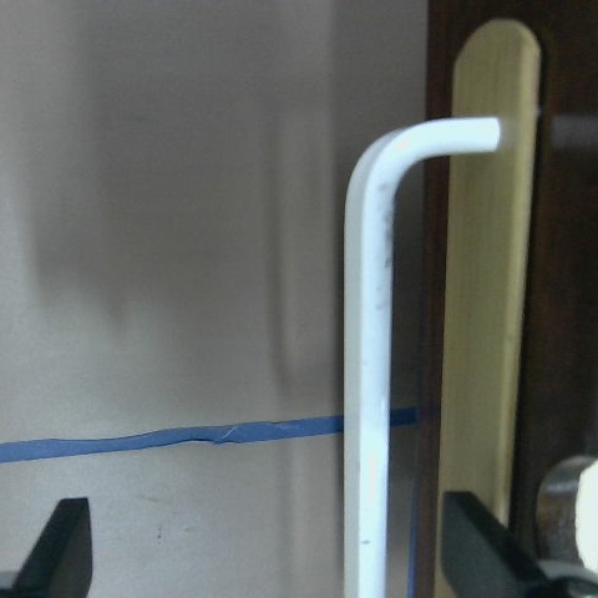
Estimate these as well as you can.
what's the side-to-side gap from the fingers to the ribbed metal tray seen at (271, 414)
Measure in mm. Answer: no ribbed metal tray in view
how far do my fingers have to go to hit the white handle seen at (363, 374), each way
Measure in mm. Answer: 22 right, 43 up, 20 back
